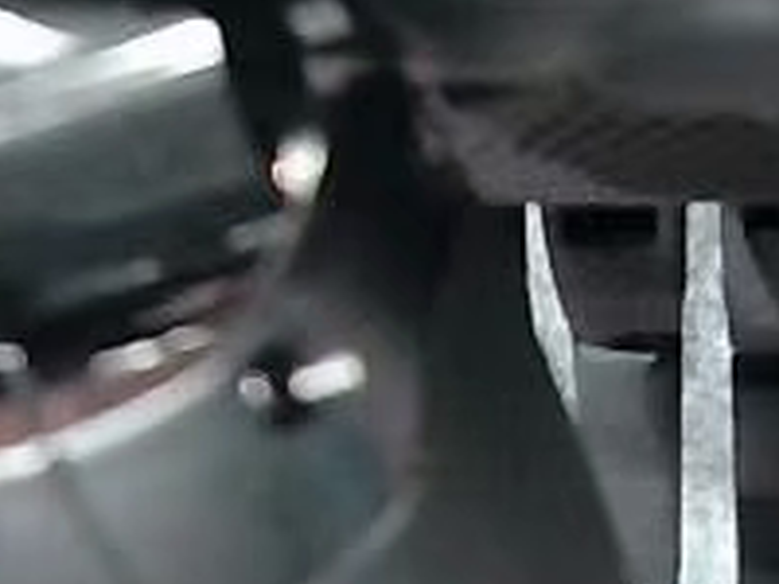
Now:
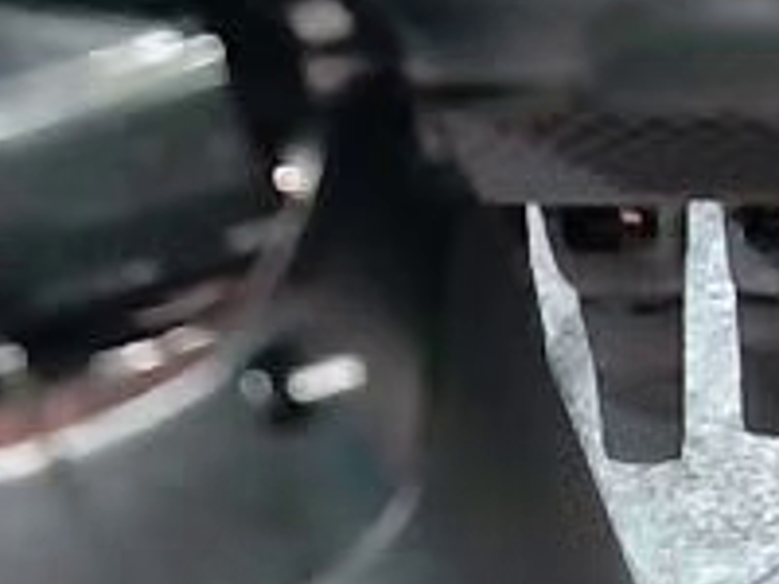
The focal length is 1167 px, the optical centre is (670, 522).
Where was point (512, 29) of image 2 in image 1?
on the gripper
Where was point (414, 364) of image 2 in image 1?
on the gripper
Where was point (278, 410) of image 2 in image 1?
on the gripper
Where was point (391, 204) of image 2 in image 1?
on the gripper
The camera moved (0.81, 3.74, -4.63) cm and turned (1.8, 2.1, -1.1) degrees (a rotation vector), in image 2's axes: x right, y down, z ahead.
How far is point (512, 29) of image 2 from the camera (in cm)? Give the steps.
In image 1: it moves with the camera, so can't triangulate
Depth ~ 5.6 cm
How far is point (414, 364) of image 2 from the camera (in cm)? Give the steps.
In image 1: it moves with the camera, so can't triangulate
Depth ~ 6.0 cm
